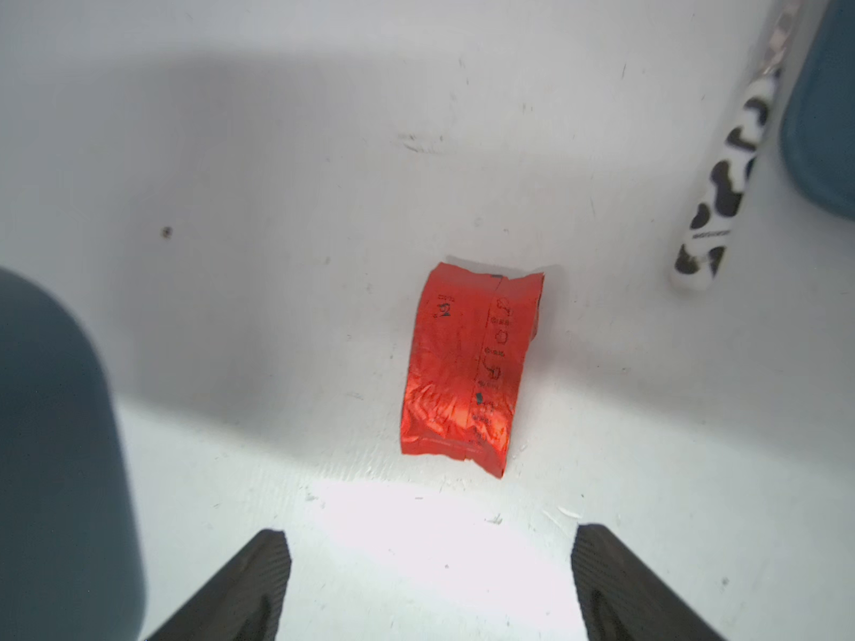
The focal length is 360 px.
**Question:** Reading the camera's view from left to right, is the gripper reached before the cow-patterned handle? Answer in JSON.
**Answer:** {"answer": "yes"}

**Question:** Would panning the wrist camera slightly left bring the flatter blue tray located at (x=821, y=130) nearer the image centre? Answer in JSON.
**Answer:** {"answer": "no"}

